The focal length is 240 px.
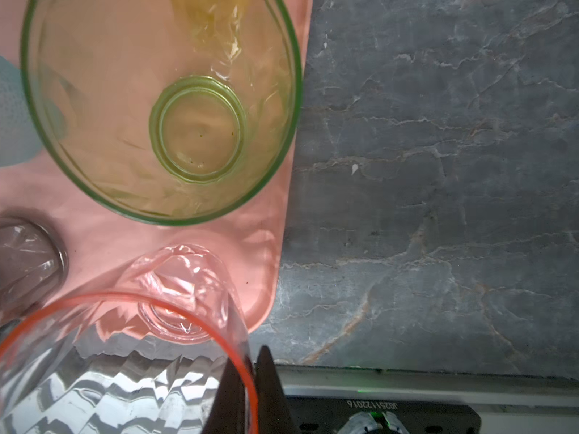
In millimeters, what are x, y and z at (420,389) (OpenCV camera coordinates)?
(110, 140, 231)

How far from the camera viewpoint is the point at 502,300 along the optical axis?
23.8 cm

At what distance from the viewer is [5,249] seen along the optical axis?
11.6 centimetres

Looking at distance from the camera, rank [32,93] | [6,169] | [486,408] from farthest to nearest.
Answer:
[486,408], [6,169], [32,93]

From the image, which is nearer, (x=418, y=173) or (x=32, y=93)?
(x=32, y=93)

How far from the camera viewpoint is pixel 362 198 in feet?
0.638

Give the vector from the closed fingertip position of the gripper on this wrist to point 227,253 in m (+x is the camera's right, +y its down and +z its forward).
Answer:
(-0.030, -0.026, 0.078)

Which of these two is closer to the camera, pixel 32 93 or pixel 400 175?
pixel 32 93

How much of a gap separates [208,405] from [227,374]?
0.168 ft

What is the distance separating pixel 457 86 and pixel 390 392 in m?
0.233

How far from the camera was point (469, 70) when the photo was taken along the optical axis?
0.655ft

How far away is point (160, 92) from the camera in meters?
0.147

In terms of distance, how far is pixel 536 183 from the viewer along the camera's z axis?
8.97 inches

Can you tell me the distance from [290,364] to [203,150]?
0.171 m

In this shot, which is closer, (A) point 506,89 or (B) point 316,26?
(B) point 316,26

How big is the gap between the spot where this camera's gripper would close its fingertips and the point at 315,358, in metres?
0.132

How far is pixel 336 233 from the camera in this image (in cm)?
19.3

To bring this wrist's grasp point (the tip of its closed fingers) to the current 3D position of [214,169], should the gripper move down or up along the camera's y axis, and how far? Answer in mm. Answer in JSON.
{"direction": "up", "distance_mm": 81}

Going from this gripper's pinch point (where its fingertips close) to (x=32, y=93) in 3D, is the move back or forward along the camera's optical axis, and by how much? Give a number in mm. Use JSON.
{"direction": "back", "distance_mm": 33}

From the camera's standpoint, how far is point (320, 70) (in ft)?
0.568

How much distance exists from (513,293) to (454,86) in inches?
6.69

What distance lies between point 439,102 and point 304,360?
0.212 meters

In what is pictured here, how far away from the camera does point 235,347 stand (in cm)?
8.3

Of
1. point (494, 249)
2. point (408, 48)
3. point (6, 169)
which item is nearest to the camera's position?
point (6, 169)

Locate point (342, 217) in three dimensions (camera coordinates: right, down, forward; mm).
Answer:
(38, 1, 193)

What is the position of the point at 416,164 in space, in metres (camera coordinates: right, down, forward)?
(0.093, -0.037, 0.201)

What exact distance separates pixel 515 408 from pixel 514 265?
12.8 centimetres
